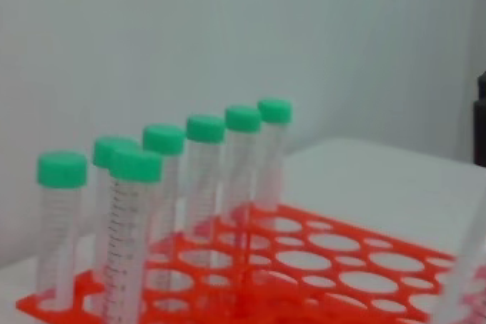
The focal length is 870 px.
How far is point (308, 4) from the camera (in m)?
0.807
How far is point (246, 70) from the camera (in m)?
0.733
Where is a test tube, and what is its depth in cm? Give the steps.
Location: (275, 110)
Edges: (271, 213), (274, 99)
Size in the image = √((274 − 271)² + (213 − 99)²) = 114 px
True size ≈ 6.7 cm
Depth = focal length × true size / size in the image = 870 × 6.7 / 114 = 51.1 cm
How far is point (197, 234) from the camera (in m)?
0.451
